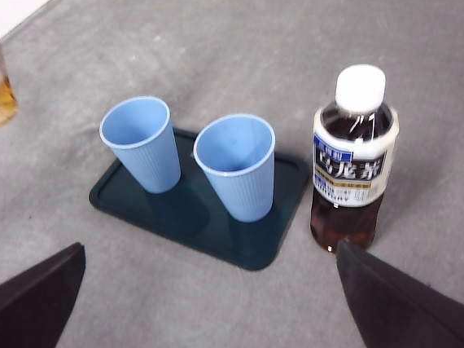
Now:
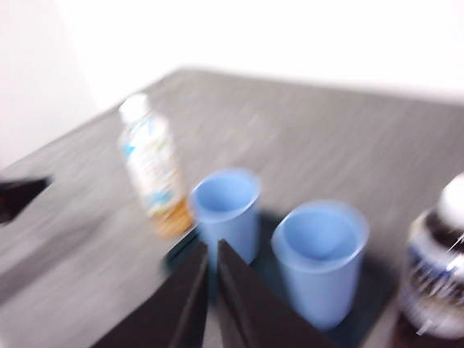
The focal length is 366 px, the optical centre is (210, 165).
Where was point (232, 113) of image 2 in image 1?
[134, 33]
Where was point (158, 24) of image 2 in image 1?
out of view
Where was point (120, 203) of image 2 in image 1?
[27, 150]
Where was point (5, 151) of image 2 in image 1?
out of view
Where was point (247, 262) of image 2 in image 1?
[173, 184]
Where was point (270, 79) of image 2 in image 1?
out of view
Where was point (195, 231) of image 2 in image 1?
[115, 164]
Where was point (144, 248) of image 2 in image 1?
[64, 192]
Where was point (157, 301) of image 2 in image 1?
on the gripper
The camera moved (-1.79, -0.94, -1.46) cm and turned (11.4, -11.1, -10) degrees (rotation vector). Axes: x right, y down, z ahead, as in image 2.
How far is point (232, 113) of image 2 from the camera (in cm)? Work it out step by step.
Same point in image 1: (134, 33)
Lens distortion: small
Corrected for the turn = (134, 33) rotated by (-11.4, 11.1, 10) degrees = (224, 108)
Shift in x = 224 - 232 = -8 px, too small to triangulate
Estimated depth ≈ 82.3 cm
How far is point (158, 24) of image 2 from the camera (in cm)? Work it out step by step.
Same point in image 1: out of view, so can't triangulate
Estimated depth ≈ 109.5 cm
